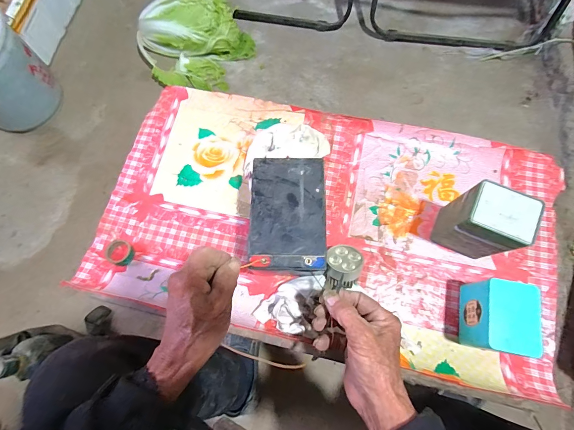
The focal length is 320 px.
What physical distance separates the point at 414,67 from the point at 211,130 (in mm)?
735

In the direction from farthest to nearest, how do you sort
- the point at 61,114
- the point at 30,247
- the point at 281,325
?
the point at 61,114, the point at 30,247, the point at 281,325

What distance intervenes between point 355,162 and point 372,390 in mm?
344

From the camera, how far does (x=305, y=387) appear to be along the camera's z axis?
0.717 metres

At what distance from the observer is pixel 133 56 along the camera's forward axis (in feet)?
3.114

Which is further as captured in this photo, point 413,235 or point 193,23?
point 193,23

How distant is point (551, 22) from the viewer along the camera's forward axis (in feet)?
2.935

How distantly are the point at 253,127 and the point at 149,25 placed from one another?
0.632 m

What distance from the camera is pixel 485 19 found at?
39.63 inches

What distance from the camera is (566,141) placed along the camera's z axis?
2.781 feet

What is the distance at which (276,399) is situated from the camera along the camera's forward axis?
713 millimetres

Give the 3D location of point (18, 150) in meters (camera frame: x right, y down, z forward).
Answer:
(-0.743, -0.178, 0.883)

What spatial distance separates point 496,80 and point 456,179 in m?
0.622

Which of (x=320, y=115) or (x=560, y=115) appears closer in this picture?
(x=320, y=115)

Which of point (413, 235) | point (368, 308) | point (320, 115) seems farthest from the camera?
point (320, 115)

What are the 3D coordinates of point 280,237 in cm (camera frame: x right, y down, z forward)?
(-0.8, 2.8, 39.7)

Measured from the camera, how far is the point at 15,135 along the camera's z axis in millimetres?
892

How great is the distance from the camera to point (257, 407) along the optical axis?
0.702 metres

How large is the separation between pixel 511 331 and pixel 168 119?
0.594m

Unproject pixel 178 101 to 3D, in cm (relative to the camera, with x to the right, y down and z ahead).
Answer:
(-19.5, -20.4, 56.9)

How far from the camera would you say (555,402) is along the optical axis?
1.265 feet

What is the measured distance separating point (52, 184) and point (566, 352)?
1.329 m

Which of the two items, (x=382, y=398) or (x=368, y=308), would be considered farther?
(x=368, y=308)
